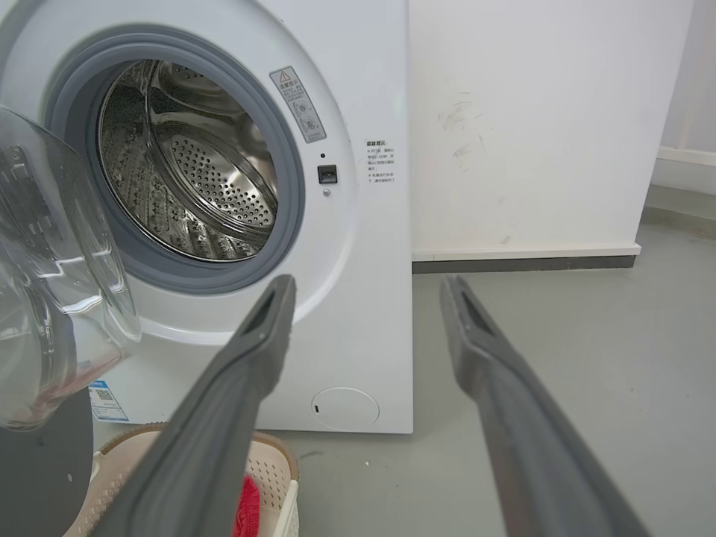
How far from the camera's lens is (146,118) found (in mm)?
801

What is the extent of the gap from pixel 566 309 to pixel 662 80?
605 mm

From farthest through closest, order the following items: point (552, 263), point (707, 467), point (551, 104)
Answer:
1. point (552, 263)
2. point (551, 104)
3. point (707, 467)

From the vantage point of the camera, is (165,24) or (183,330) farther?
(183,330)

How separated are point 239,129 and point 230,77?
434 millimetres

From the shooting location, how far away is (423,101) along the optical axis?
3.052 ft

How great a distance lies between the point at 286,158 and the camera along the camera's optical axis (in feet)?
1.448

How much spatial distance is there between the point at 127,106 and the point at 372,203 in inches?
24.11

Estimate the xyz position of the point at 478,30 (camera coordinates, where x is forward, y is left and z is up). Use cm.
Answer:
(84.5, -28.0, 55.6)

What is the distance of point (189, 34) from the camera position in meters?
0.384

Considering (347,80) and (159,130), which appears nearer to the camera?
(347,80)

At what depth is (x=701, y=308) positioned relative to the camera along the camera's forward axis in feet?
2.973

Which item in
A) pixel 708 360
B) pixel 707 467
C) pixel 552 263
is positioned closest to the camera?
pixel 707 467

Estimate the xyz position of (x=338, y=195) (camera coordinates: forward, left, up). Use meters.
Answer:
(0.457, 0.026, 0.091)

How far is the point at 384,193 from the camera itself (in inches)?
16.97

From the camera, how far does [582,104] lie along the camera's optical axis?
90.0cm

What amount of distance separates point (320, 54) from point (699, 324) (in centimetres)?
104.7

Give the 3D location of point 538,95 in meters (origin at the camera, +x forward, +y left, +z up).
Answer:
(0.900, -0.446, 0.430)

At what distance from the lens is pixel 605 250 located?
1.061m

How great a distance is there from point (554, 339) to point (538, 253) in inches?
12.31

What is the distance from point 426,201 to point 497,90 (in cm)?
32.8

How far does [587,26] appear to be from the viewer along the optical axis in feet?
2.693
